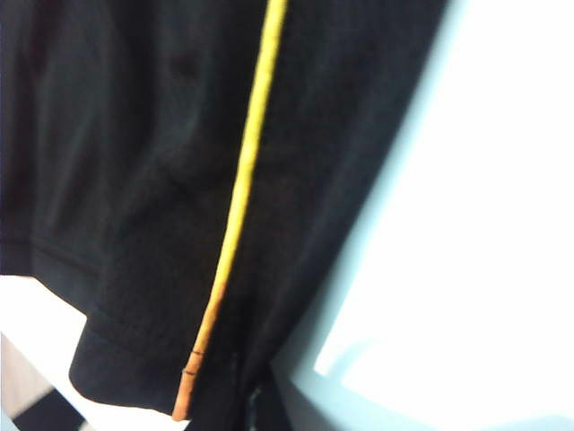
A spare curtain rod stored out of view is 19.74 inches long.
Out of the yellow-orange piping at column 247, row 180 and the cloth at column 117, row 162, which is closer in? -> yellow-orange piping
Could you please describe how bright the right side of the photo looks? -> Very bright and overexposed
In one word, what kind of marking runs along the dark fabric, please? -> Stripe
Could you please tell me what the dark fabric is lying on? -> A pale, white surface
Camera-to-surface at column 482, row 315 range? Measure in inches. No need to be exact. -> 3
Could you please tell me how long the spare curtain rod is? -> The spare curtain rod is 19.74 inches long.
